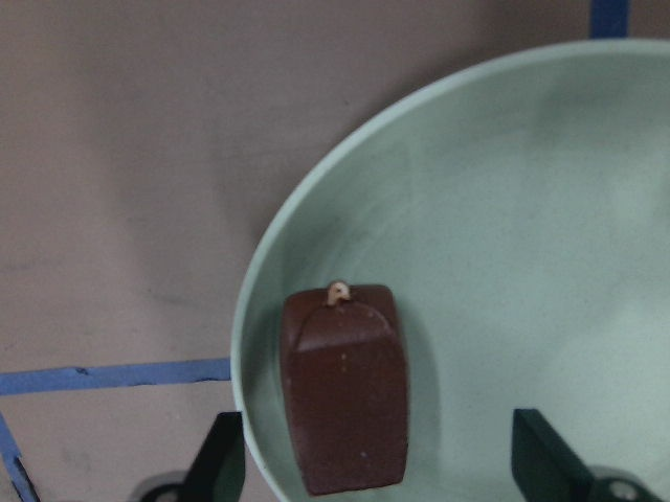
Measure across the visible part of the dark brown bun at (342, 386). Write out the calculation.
True size ≈ 3.3 cm
Edge pixels: (284, 395), (406, 378)
Size in the image = √((406 − 284)² + (395 − 378)²) = 123 px
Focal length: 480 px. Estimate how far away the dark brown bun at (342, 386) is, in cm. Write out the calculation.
Depth = focal length × true size / size in the image = 480 × 3.3 / 123 = 12.9 cm
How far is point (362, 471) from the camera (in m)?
0.139
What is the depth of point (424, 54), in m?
0.136
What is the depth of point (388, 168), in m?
0.140
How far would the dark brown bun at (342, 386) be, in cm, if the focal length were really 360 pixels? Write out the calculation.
Depth = focal length × true size / size in the image = 360 × 3.3 / 123 = 9.7 cm
